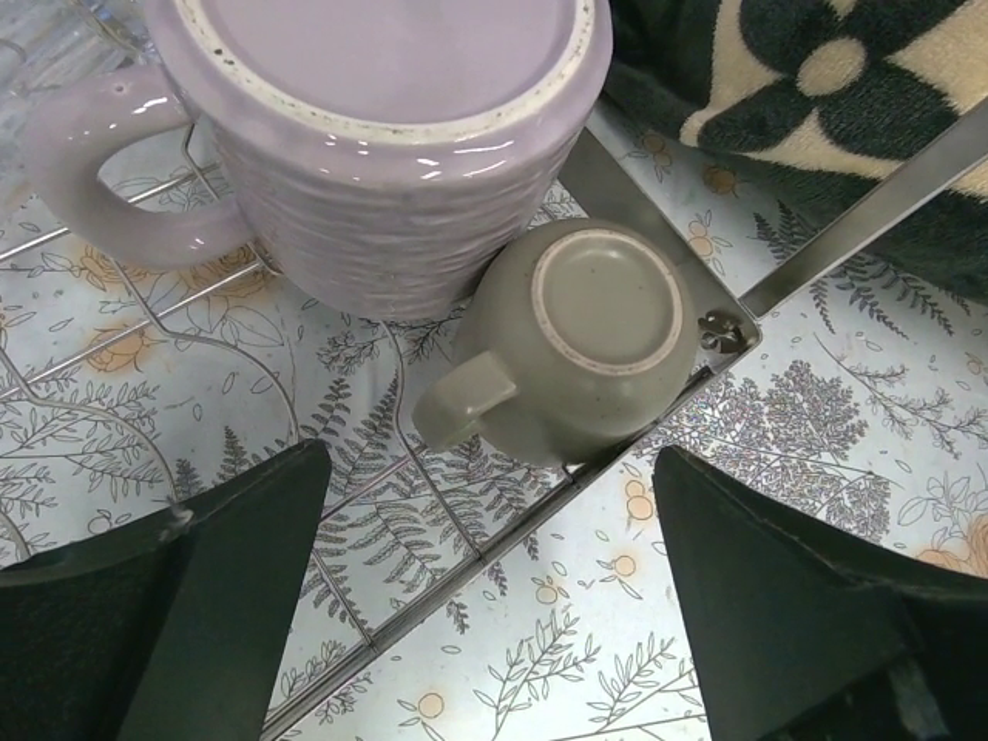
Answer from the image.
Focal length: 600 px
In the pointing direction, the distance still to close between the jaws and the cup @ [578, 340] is 1.8 cm.
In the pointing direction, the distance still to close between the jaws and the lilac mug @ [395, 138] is 2.8 cm.
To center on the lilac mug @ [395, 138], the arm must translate left.
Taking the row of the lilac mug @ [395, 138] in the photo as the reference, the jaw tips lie below it.
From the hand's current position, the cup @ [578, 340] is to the right.
